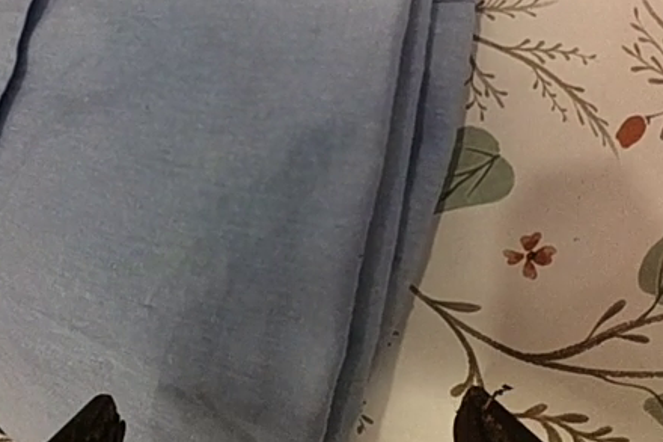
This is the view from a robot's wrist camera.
How much must you move, and which ways, to put your fingers on the cloth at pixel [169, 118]? Round it. Answer in a sentence. In the tool frame, the cloth is offset from the fingertips by 3 centimetres to the left, 4 centimetres up and 5 centimetres forward.
